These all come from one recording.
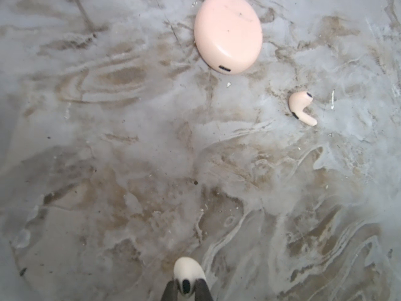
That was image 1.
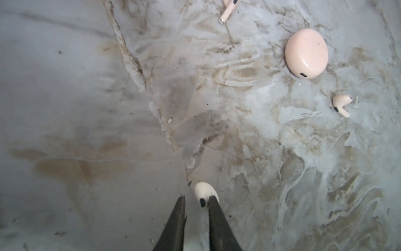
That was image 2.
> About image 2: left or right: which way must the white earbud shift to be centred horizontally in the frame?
left
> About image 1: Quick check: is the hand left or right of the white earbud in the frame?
left
